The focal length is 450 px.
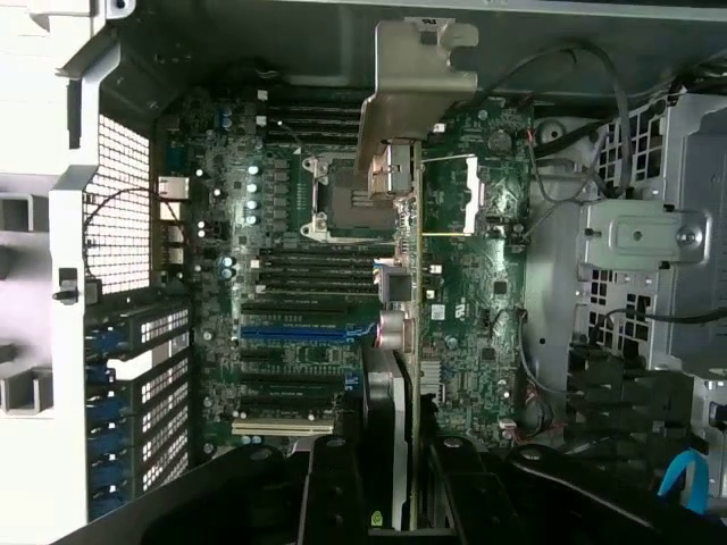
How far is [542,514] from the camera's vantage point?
0.096 metres

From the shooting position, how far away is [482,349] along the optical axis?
0.388 metres

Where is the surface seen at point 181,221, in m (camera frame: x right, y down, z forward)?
(-0.145, -0.045, 0.357)

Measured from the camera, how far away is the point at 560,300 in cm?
40.2

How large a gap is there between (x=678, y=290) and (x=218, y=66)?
1.223 ft

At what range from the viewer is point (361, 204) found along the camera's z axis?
37.7cm

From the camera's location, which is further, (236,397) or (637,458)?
(236,397)

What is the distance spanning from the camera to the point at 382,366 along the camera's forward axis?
14.1 cm

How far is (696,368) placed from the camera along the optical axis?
280 mm

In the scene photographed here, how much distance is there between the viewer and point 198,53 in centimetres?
31.5

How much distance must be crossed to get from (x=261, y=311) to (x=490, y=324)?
195 mm

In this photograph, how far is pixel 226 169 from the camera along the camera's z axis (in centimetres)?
37.5

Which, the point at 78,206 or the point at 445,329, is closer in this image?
the point at 78,206

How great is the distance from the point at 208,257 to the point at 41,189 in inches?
6.43

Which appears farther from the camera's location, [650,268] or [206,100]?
[206,100]

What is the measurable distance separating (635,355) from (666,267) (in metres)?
0.070

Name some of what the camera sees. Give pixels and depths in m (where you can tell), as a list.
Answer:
- motherboard (477,260): 0.384 m
- gpu (404,295)

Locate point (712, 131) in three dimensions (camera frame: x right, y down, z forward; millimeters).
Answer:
(231, -97, 291)
